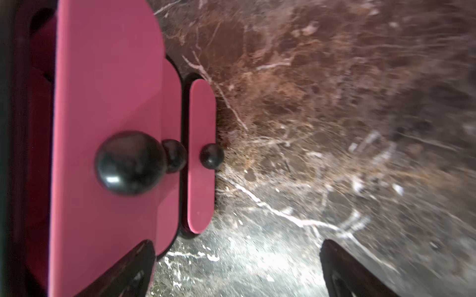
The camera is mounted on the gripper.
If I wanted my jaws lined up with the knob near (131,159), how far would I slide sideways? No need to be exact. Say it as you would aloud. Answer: Left two inches
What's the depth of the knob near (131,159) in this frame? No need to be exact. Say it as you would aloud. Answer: Three inches
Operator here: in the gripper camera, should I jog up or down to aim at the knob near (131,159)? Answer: Up
